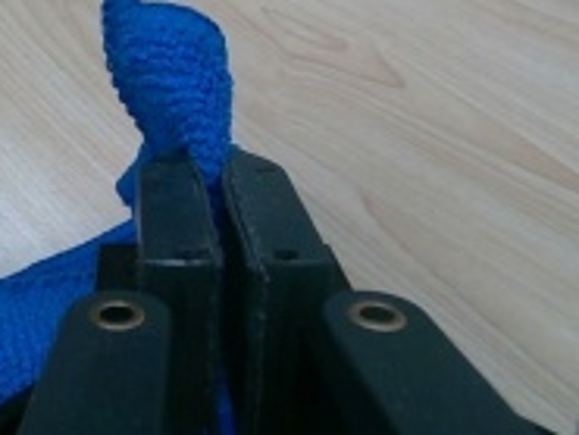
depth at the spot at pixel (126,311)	7.2 centimetres.
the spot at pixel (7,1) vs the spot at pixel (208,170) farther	The spot at pixel (7,1).
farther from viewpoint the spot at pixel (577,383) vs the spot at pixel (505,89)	The spot at pixel (505,89).
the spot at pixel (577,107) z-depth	25.5 centimetres.
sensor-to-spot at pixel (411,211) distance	22.2 centimetres.
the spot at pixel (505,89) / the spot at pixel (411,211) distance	6.6 centimetres.
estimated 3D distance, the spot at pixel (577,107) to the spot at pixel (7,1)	21.2 centimetres.
